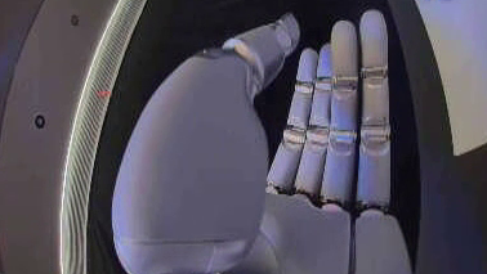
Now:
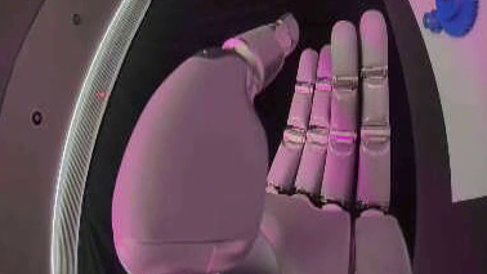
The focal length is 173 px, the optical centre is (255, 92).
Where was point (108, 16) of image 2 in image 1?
[106, 15]
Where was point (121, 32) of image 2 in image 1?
[119, 31]
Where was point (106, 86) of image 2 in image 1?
[107, 85]
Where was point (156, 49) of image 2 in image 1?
[155, 44]
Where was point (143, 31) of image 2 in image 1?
[141, 28]
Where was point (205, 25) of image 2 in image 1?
[203, 16]
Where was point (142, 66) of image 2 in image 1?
[141, 62]
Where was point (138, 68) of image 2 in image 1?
[138, 65]
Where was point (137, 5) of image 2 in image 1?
[134, 3]
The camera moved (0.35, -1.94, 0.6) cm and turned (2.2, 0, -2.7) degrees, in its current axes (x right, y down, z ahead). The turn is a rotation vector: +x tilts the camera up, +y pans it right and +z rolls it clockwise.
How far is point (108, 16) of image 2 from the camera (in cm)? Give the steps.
Match in image 1: (106, 15)
Lens distortion: too large to triangulate
Estimated depth ≈ 112.3 cm
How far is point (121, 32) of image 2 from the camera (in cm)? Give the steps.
Match in image 1: (119, 31)
Lens distortion: too large to triangulate
Estimated depth ≈ 128.6 cm
